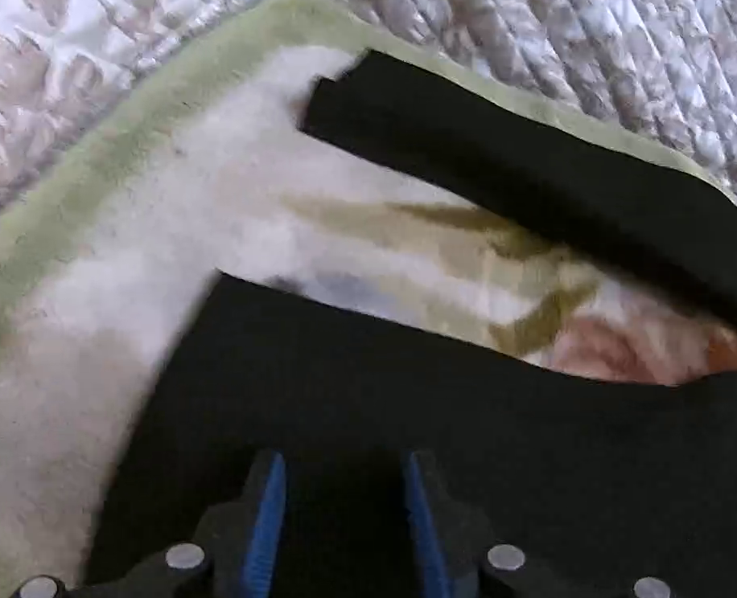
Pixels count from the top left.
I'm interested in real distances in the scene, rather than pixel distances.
Operator: How much is the distance from point <649, 247> to point <310, 63>? Tell me briefly.
Robot: 0.212 m
Operator: How much is the distance from point <91, 407> to point <627, 283>? Tell me briefly.
Robot: 0.236 m
Operator: How much is the distance from point <187, 39> to point <356, 121>? Tell me briefly.
Robot: 0.116 m
Operator: What's the depth of point <627, 283> in this frame? Tell me briefly.
Robot: Estimated at 0.227 m.
Operator: Could you estimate how far point <91, 407> is from the camera? Tell me briefly.
Robot: Its depth is about 0.113 m.
